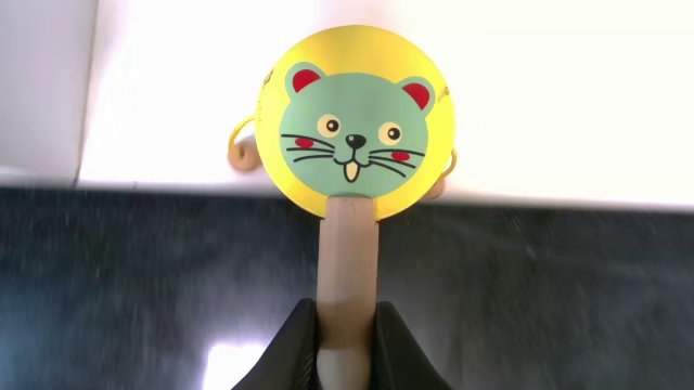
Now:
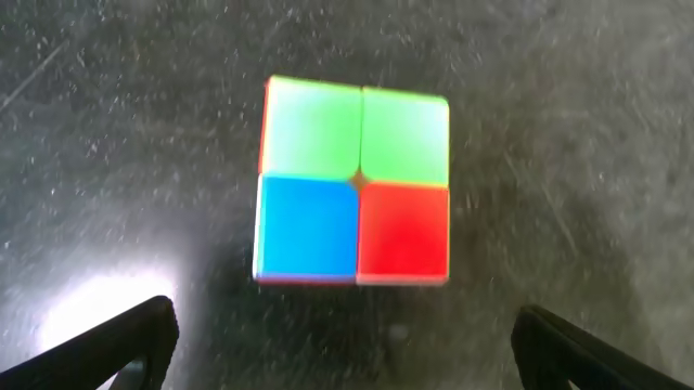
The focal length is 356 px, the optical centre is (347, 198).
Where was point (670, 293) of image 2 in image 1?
out of view
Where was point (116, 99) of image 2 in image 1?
out of view
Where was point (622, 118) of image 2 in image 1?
out of view
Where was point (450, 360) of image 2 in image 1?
out of view
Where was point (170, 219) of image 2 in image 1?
out of view
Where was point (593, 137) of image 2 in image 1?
out of view
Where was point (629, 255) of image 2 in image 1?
out of view
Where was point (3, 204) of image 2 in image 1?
out of view
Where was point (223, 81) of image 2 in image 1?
out of view
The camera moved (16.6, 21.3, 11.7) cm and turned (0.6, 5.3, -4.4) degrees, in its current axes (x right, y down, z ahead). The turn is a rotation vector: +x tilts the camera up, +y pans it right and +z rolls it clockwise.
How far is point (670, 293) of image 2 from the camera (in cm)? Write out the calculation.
Same point in image 1: out of view, so can't triangulate
Depth by eye ~ 17.8 cm
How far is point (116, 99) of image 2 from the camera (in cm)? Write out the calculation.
Same point in image 1: out of view, so can't triangulate
Depth by eye ~ 12.9 cm
